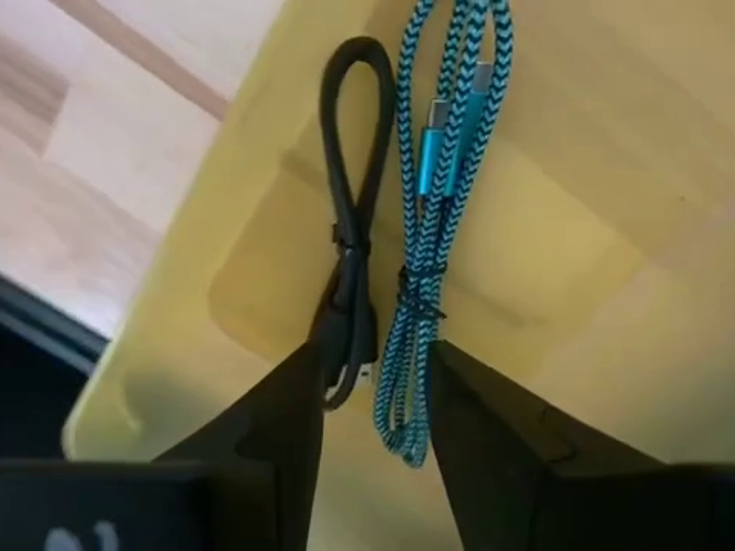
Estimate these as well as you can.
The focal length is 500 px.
Q1. Estimate the camera's range to the yellow tray at 567,230. Give it in millimeters.
A1. Roughly 145 millimetres.

Q2. How far off is pixel 476,23 from whoever took this picture, in millimeters?
A2. Roughly 108 millimetres.

Q3. camera distance: pixel 515,306 less than pixel 84,25? (Y/N)
A3. N.

Q4. I'd like the distance from the camera to pixel 702,409. Give it in millimeters.
A4. Roughly 171 millimetres.

